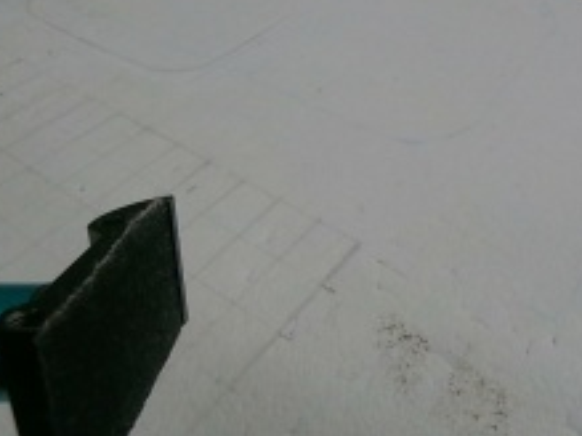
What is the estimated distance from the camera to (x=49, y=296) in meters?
0.071

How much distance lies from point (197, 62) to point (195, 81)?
17 millimetres

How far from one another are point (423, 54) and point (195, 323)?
195 mm

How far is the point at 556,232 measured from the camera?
0.711ft

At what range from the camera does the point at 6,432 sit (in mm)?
177

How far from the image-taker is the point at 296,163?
251 millimetres

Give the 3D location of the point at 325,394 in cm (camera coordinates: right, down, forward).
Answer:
(1.1, 5.4, 17.8)

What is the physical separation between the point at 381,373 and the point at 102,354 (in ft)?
0.400

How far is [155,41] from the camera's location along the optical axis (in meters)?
0.325

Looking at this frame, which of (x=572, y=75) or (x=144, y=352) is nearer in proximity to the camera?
(x=144, y=352)

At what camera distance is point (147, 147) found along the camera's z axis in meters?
0.262

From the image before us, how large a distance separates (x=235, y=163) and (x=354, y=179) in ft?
0.171

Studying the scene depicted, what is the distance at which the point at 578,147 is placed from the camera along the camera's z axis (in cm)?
25.0

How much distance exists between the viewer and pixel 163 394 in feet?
0.596

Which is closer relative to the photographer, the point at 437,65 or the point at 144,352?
the point at 144,352

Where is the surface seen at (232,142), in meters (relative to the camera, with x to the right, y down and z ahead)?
(-0.025, -0.034, 0.263)

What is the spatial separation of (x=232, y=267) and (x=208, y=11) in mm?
196

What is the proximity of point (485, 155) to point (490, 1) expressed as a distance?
0.152 m

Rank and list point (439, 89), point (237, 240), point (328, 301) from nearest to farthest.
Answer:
point (328, 301) → point (237, 240) → point (439, 89)

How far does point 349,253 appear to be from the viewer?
21.5 cm

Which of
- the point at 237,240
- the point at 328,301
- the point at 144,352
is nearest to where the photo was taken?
the point at 144,352

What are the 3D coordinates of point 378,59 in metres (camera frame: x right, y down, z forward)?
(0.047, -0.085, 0.306)

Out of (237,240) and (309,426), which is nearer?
(309,426)
